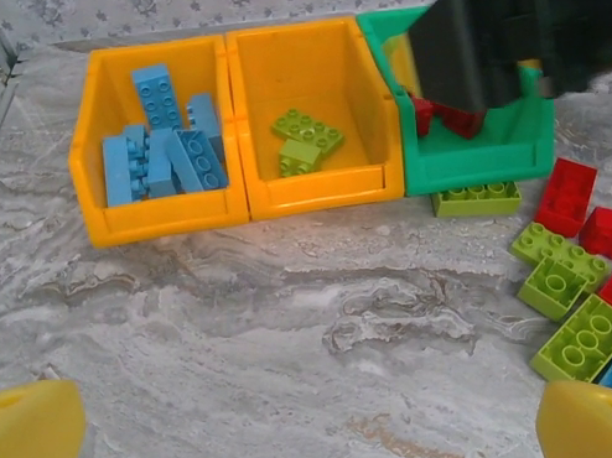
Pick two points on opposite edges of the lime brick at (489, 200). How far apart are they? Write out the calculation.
Physical size ≈ 6.8 cm
Edges: (434, 208), (521, 197)
Apparent size = √((521 - 434)² + (208 - 197)²) = 88 px
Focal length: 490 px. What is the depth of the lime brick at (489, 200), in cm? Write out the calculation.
Distance = focal length × physical size / apparent size = 490 × 6.8 / 88 = 37.9 cm
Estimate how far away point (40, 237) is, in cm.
40.5
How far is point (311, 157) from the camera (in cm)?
39.8
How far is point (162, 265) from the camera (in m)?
0.382
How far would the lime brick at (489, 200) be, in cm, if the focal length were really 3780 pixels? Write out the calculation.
Distance = focal length × physical size / apparent size = 3780 × 6.8 / 88 = 292.1 cm
